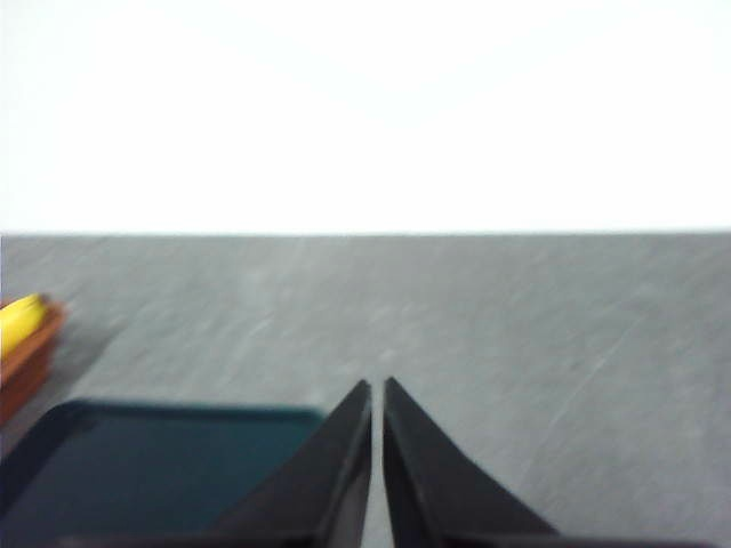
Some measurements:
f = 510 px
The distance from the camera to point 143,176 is 767 mm.
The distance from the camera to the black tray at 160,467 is 425 mm.
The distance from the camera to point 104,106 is 720 mm.
